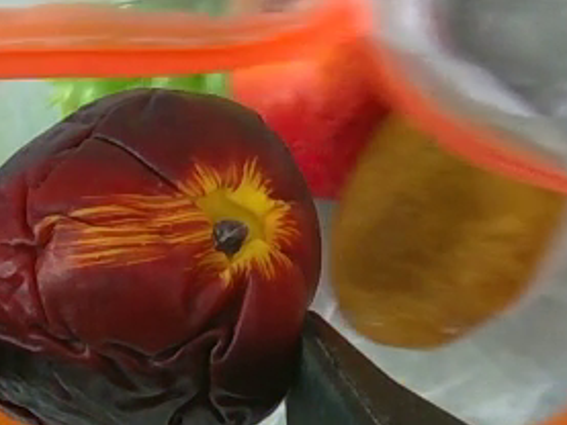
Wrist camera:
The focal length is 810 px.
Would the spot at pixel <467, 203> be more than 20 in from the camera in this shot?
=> Nope.
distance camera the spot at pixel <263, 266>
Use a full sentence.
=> The spot at pixel <263, 266> is at a depth of 5 in.
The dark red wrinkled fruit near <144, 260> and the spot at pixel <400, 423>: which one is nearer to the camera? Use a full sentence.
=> Between the dark red wrinkled fruit near <144, 260> and the spot at pixel <400, 423>, the one that comes first in depth is the spot at pixel <400, 423>.
